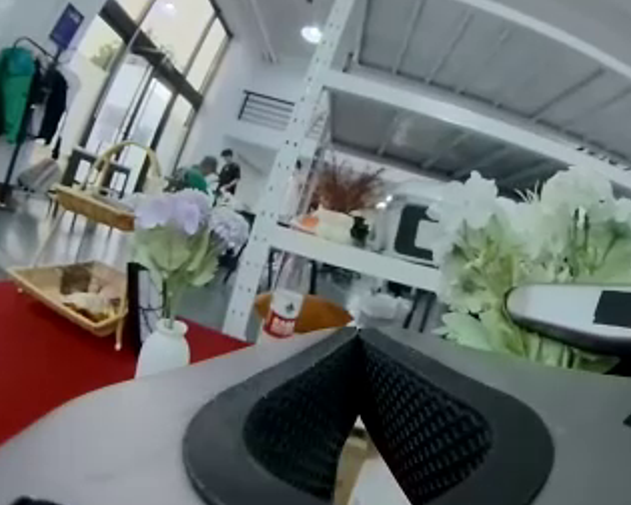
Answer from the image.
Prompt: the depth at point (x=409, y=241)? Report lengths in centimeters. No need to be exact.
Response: Around 82 cm

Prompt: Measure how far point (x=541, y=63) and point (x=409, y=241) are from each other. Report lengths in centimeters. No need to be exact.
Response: Around 85 cm

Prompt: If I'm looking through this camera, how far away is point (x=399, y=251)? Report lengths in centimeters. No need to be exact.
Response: Around 83 cm

